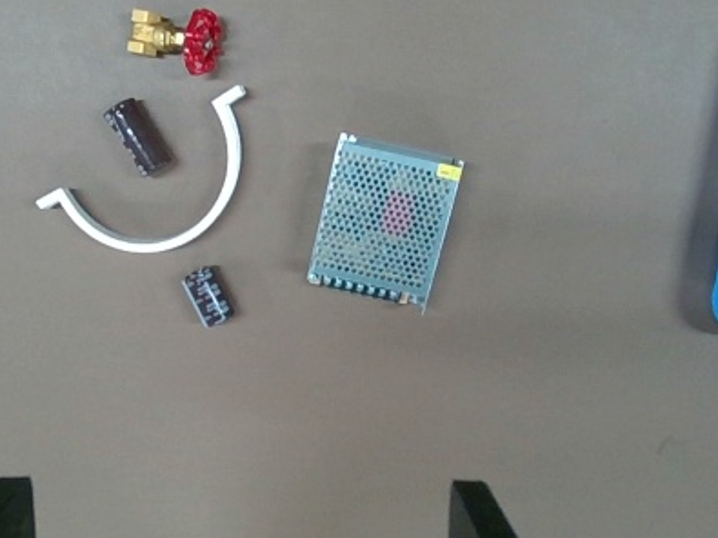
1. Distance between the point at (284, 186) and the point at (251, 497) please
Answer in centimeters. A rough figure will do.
approx. 29 centimeters
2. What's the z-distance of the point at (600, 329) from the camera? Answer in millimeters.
approx. 641 millimeters
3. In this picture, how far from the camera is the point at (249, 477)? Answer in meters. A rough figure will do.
approx. 0.65 meters
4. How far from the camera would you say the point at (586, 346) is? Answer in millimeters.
approx. 644 millimeters
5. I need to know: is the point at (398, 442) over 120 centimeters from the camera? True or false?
false
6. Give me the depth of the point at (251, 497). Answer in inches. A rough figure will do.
approx. 26 inches
